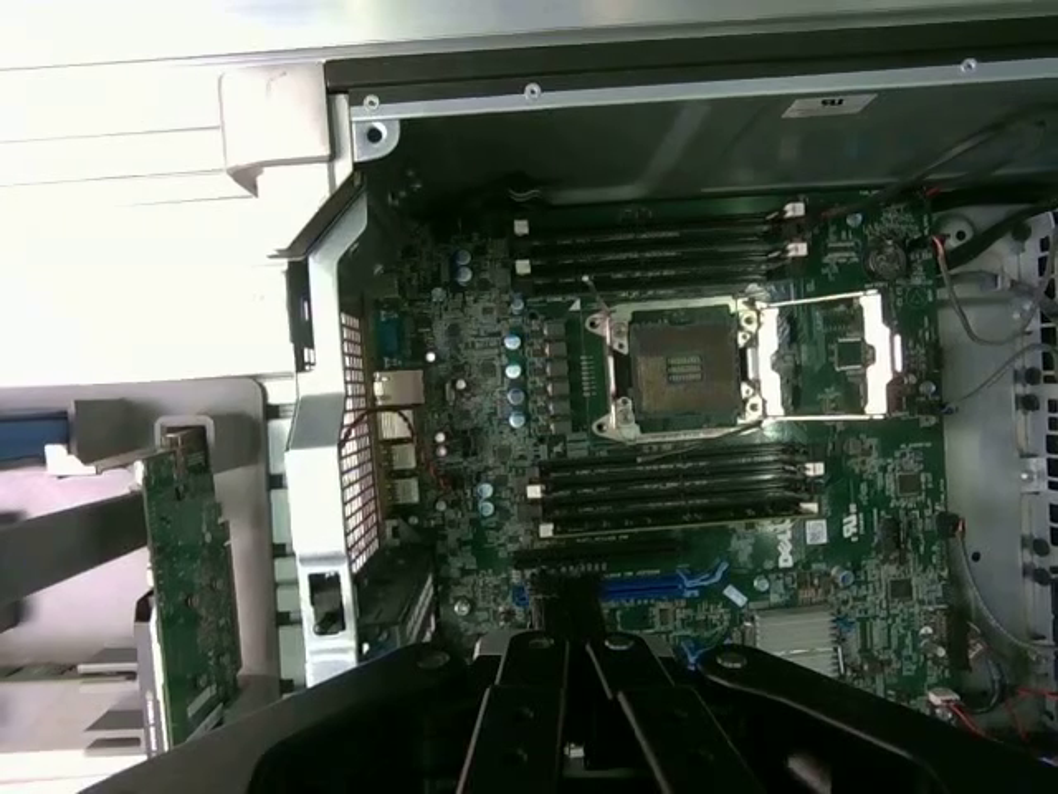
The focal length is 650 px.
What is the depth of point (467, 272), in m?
0.338
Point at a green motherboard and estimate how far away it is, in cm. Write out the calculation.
Pixel: (729, 520)
Endpoints: (388, 466), (943, 449)
Size in pixels = sqrt((943 - 388)**2 + (466 - 449)**2) = 555 px
Real size ~ 29.9 cm
Depth = focal length * real size / size in pixels = 650 * 29.9 / 555 = 35.0 cm
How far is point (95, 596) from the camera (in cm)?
36.1
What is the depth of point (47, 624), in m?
0.361
